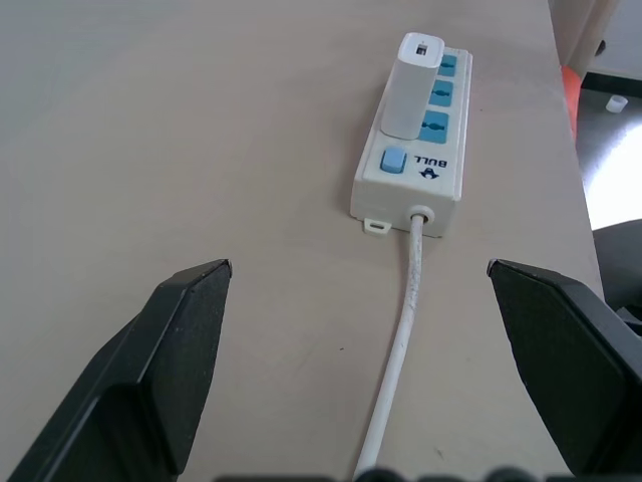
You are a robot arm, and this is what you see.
depth from camera for the surface at [392, 262] Close to 22.3 cm.
Where along the depth axis is the surface at [331, 327], counting from the camera? That's 19.7 cm.
Looking at this photo, what's the depth of the surface at [434, 189]? Its depth is about 20.7 cm.
how far apart the surface at [436, 289] and the surface at [417, 107] It comes to 9.8 cm.
What's the distance from my viewpoint to the surface at [593, 324]? The surface at [593, 324] sits about 6.7 cm away.
